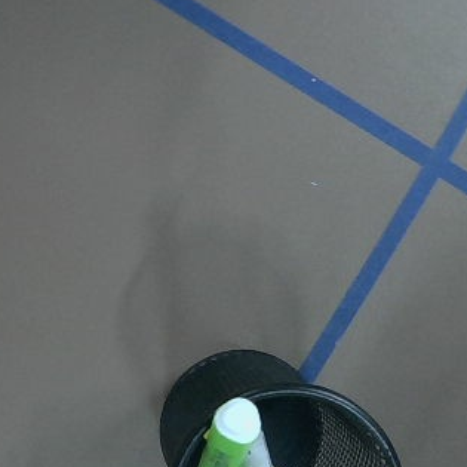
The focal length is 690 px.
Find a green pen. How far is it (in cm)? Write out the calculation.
Pixel: (236, 424)
Opposite edges: (206, 441), (242, 462)
Apparent span = √((242 − 206)² + (462 − 441)²) = 42 px
Physical span ≈ 1.5 cm
Depth = focal length × physical span / apparent span = 690 × 1.5 / 42 = 24.6 cm
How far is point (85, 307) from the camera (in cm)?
34.6
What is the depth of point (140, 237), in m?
0.35
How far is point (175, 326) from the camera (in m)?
0.35
